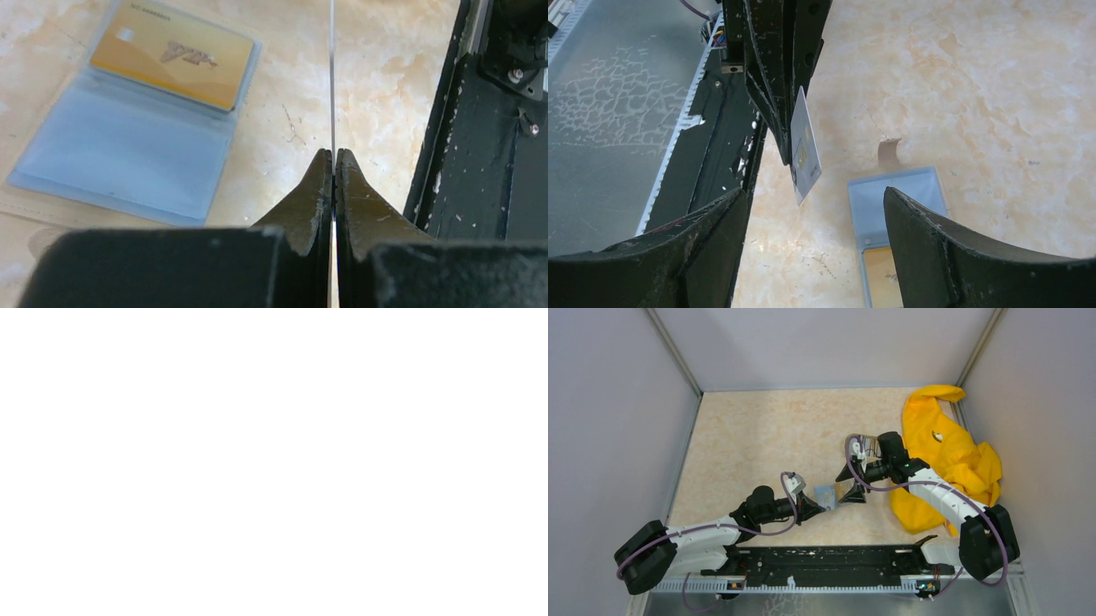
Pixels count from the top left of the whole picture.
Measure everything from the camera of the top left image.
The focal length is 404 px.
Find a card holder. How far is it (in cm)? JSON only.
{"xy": [120, 150], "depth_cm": 21.8}
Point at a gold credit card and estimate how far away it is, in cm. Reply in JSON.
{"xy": [171, 60], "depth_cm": 25.0}
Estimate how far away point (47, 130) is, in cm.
21.0
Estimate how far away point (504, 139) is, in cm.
34.3
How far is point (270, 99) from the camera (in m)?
0.280
